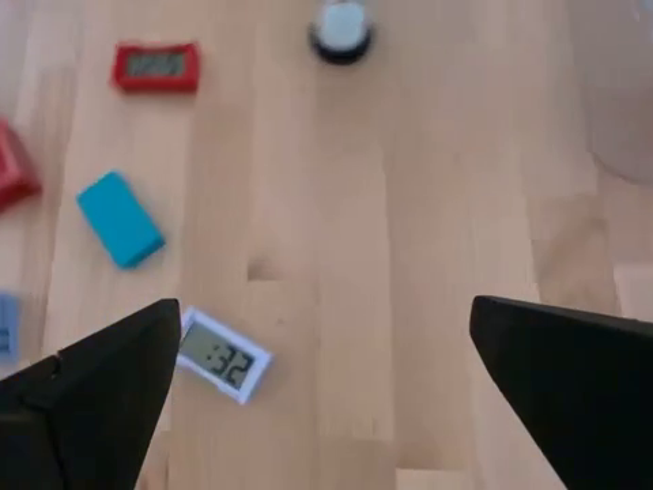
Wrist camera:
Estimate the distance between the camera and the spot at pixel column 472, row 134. 31.7 centimetres
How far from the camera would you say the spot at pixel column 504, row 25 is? 33.6 centimetres
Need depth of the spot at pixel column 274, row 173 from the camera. 31.2 centimetres
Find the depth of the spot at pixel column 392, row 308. 29.1 centimetres
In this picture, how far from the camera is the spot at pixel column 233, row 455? 27.1 centimetres
